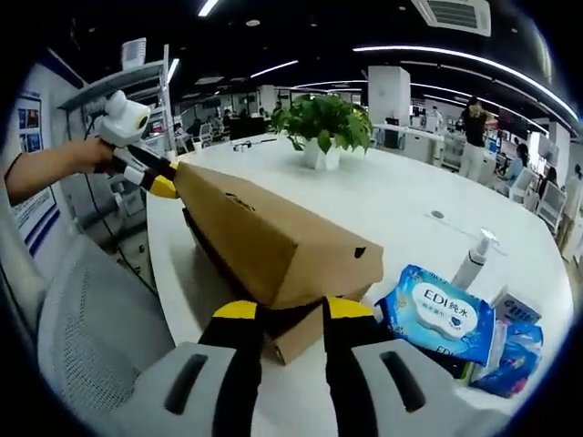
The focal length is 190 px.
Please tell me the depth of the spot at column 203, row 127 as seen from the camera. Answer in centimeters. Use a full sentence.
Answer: From the viewpoint of this photo, the spot at column 203, row 127 is 439.0 cm away.
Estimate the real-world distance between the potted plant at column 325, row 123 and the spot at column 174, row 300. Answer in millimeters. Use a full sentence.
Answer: The straight-line distance between the potted plant at column 325, row 123 and the spot at column 174, row 300 is 631 mm.
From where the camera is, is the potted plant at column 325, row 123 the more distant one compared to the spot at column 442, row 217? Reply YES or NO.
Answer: YES
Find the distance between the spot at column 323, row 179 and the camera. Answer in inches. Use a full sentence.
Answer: The spot at column 323, row 179 has a depth from the camera of 24.5 in.
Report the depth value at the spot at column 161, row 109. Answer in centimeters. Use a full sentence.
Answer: From the viewpoint of this photo, the spot at column 161, row 109 is 142.3 cm away.
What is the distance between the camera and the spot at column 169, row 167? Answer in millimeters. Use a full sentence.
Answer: The distance from the camera to the spot at column 169, row 167 is 278 mm.
